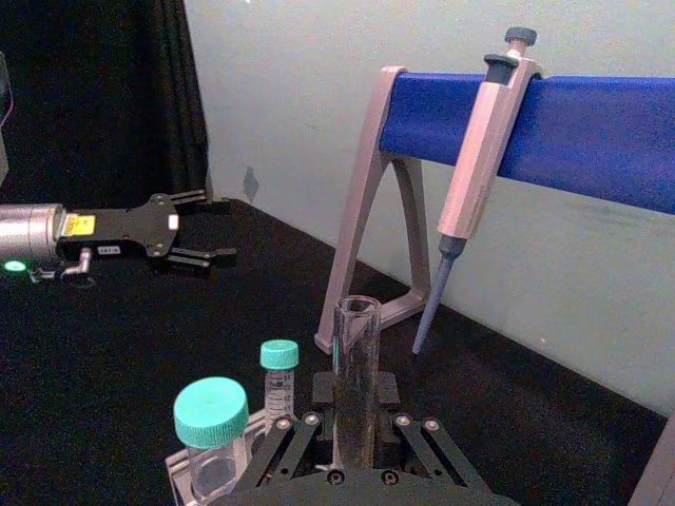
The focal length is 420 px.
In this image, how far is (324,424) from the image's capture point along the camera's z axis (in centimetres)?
13.8

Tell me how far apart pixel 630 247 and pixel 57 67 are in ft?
3.162

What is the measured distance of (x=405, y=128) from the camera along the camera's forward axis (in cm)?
34.9

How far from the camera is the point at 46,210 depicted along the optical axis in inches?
13.88

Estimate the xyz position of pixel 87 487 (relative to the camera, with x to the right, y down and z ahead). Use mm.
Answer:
(-173, 163, 286)

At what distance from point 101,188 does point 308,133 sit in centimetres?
53.7

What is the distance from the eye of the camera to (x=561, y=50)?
0.347 meters

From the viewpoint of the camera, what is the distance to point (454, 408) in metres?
0.362

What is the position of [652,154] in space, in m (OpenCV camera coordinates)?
(0.168, -0.053, 0.218)

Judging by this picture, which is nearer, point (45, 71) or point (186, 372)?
point (186, 372)

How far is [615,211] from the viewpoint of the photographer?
1.134ft

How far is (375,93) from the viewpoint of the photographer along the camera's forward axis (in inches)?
14.41

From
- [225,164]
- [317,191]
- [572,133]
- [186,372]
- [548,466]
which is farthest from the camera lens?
[225,164]

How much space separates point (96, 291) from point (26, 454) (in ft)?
0.863

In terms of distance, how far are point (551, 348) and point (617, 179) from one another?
245 mm

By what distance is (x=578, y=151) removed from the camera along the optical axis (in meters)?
0.246

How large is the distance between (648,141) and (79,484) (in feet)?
1.367

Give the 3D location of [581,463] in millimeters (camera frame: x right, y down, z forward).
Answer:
(187, 159, 311)

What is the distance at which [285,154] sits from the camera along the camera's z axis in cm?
72.5

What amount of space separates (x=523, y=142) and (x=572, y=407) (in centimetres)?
24.1

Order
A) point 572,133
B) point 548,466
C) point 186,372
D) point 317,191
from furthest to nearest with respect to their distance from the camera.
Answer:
1. point 317,191
2. point 186,372
3. point 548,466
4. point 572,133

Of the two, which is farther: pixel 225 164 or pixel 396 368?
pixel 225 164

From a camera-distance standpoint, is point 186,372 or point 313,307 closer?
point 186,372
